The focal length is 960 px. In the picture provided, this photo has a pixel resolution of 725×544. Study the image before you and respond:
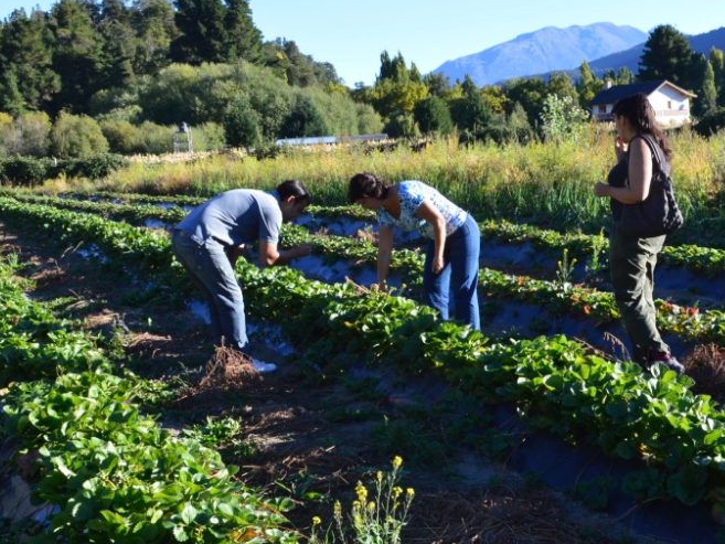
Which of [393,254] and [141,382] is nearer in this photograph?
[141,382]

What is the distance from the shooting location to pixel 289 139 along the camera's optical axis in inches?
2090

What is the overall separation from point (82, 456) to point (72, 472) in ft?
0.50

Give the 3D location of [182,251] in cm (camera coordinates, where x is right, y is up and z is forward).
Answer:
(-127, 15, 704)

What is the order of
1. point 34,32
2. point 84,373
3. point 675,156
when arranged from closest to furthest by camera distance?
point 84,373
point 675,156
point 34,32

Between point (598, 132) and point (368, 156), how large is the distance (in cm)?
870

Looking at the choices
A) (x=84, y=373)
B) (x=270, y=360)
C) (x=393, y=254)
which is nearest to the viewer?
(x=84, y=373)

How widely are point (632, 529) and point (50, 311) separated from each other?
6.92 m

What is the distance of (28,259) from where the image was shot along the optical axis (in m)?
15.4

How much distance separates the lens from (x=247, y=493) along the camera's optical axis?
13.7ft

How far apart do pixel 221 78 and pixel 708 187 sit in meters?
52.7

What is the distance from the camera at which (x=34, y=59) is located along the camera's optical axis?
70549mm

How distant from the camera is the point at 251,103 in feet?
191

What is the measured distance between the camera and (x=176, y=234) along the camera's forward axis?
712 cm

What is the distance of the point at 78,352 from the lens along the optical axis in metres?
6.52

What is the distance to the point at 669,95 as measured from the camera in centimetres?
6373

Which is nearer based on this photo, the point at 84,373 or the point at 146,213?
the point at 84,373

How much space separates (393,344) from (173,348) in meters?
2.45

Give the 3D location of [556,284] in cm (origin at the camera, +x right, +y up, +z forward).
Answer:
(164, -10, 799)

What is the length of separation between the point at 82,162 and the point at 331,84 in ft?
115

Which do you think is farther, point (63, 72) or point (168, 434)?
point (63, 72)

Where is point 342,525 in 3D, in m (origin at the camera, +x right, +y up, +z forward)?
(-0.08, -1.11, 4.23)

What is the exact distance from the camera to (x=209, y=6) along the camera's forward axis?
78226mm
